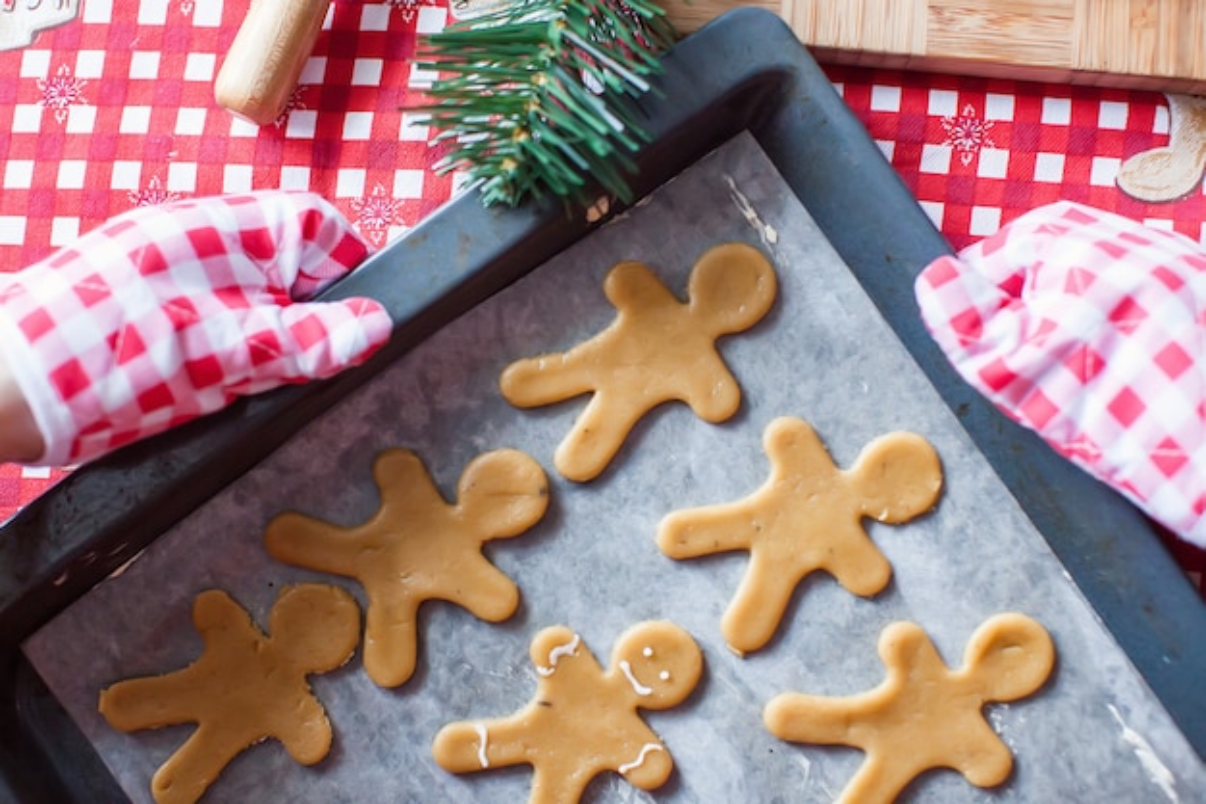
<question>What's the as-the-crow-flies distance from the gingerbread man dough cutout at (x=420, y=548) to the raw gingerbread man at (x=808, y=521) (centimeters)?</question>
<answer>13.6 cm</answer>
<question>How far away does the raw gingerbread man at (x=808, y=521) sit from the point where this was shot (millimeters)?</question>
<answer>757 mm</answer>
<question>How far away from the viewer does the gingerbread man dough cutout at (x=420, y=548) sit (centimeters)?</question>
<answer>76.2 cm</answer>
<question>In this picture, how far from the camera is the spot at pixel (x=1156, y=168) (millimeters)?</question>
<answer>777 mm</answer>
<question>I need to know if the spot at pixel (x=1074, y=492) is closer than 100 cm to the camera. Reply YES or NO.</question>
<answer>YES</answer>
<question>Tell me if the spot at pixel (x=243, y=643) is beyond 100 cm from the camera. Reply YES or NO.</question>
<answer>NO</answer>
